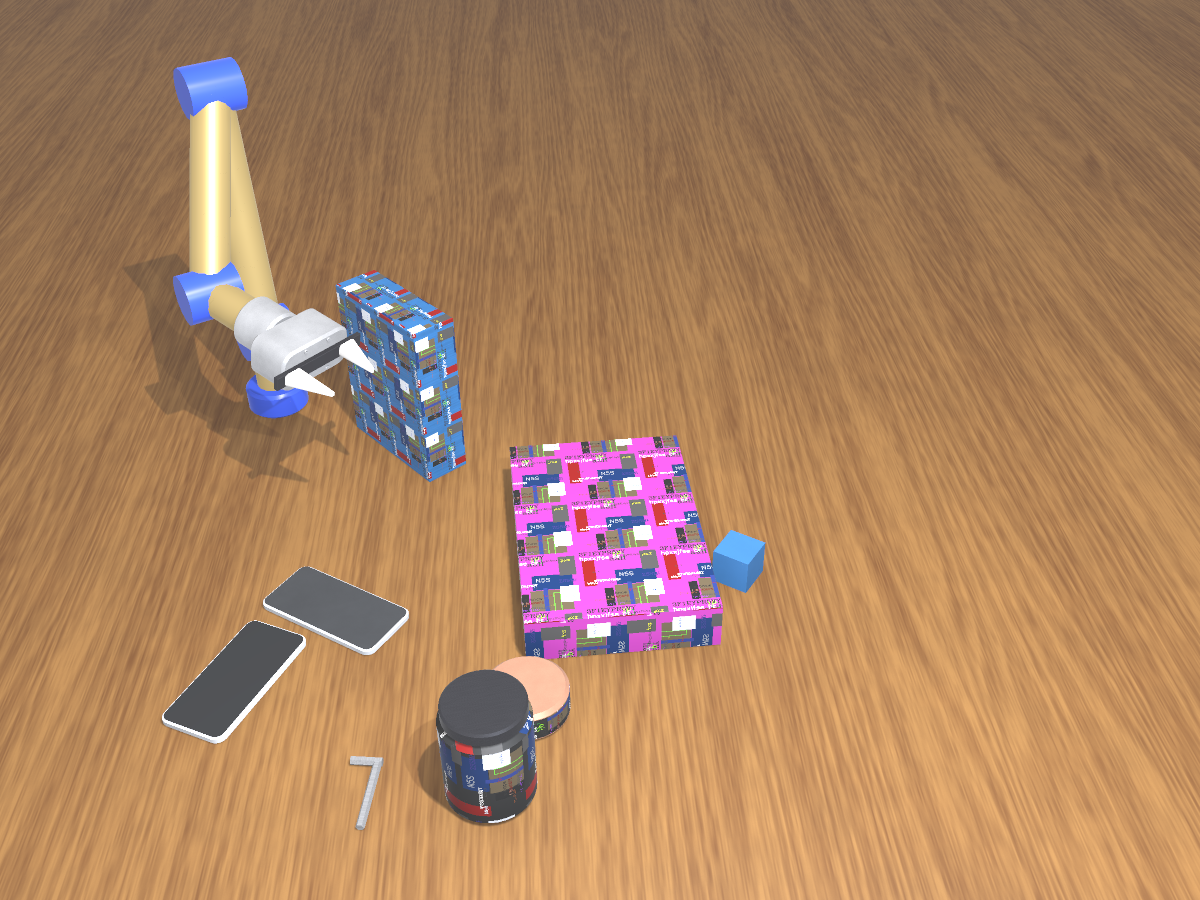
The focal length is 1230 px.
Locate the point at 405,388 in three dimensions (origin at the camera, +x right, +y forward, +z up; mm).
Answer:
(-230, 1456, 73)

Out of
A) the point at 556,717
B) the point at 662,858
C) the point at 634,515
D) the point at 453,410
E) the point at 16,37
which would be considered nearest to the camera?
the point at 662,858

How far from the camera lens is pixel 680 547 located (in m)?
1.33

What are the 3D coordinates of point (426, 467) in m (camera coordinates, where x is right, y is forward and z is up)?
(-0.211, 1.500, -0.021)

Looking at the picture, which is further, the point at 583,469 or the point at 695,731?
the point at 583,469

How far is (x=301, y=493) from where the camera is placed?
1.50 meters

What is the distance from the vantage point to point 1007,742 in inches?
46.32

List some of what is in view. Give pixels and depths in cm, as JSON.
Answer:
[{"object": "hex key", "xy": [370, 785], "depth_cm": 113.3}, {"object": "block", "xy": [738, 561], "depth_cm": 132.8}]

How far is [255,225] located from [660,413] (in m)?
0.56

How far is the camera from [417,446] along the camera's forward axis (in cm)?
149.5

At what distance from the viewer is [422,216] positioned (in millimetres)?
2112

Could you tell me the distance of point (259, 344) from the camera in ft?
4.39

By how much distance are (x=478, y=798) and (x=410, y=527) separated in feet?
1.43

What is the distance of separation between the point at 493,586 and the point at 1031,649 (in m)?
0.57

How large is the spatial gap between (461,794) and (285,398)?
27.69 inches

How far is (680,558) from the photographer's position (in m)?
1.31

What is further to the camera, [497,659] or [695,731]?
[497,659]

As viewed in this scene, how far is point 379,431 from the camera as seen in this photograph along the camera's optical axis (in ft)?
5.12
